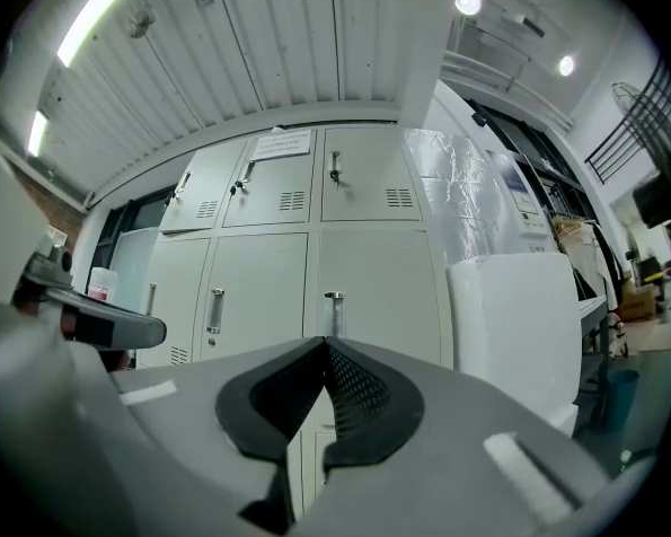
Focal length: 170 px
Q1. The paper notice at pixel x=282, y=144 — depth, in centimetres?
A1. roughly 50.4 centimetres

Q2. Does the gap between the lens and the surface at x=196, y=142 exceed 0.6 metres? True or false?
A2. true

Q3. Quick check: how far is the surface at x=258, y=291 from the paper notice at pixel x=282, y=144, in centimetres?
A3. roughly 51.0 centimetres

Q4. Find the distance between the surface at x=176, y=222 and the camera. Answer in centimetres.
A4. roughly 43.1 centimetres

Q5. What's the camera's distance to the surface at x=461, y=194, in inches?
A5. roughly 19.7 inches

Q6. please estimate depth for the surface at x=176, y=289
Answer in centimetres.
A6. roughly 37.5 centimetres

